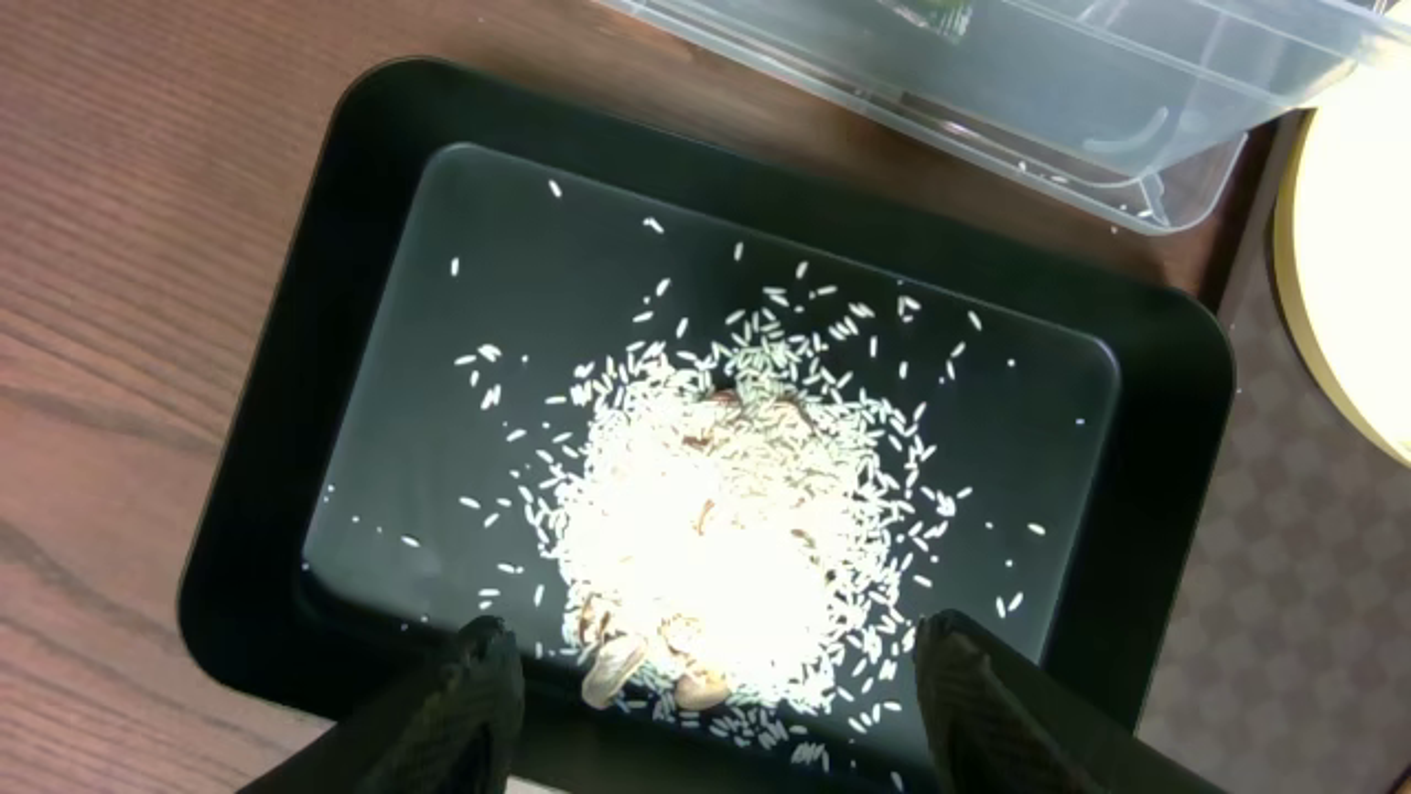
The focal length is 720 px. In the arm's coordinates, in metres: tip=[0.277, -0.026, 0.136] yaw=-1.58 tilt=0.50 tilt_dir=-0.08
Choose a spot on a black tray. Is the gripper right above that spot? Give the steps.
Black tray: at (1074, 417)
Where the gripper would land: (689, 521)
Offset right in the picture ≈ 0.130 m
Offset up in the picture ≈ 0.035 m
Picture right, in the arm's axes = (cos(yaw), sin(yaw)) = (cos(-1.58), sin(-1.58)) = (-0.009, -1.000)
Picture up, in the arm's axes = (-sin(yaw), cos(yaw)) = (1.000, -0.009)
Move = offset right * picture right + offset up * picture up = 0.130 * (-0.009, -1.000) + 0.035 * (1.000, -0.009) = (0.034, -0.130) m
Goal = tip + move = (0.277, -0.026) + (0.034, -0.130) = (0.311, -0.156) m
Length of the move = sqrt(0.034^2 + (-0.130)^2) = 0.134 m
Lined up (within 0.02 m)? 0.134 >= 0.02, so no
